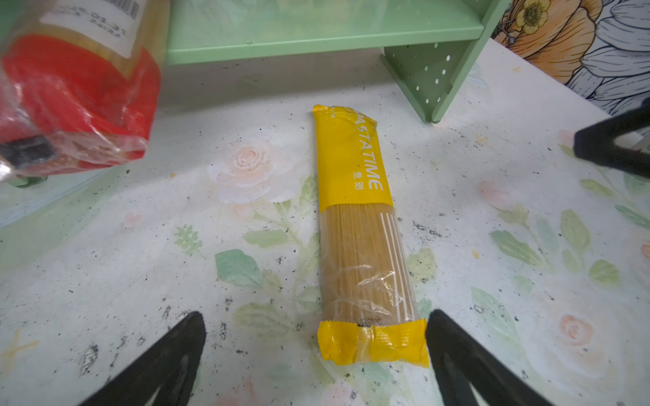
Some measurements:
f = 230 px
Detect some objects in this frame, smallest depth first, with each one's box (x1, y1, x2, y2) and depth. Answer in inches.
- yellow pasta package: [0, 0, 170, 177]; 4.0 in
- yellow pasta package: [313, 106, 429, 367]; 6.8 in
- green metal shelf: [0, 0, 511, 122]; 7.2 in

